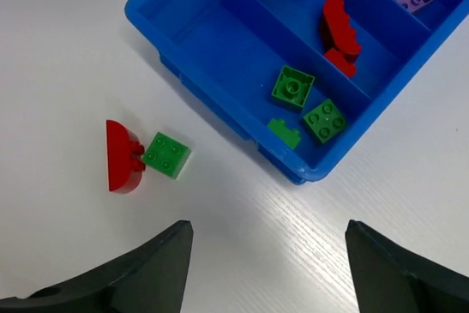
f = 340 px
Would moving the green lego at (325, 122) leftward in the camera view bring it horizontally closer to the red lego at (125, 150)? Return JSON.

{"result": "yes"}

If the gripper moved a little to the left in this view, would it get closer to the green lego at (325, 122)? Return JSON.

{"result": "no"}

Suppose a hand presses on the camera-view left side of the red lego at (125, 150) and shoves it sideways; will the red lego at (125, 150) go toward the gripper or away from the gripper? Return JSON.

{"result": "toward the gripper"}

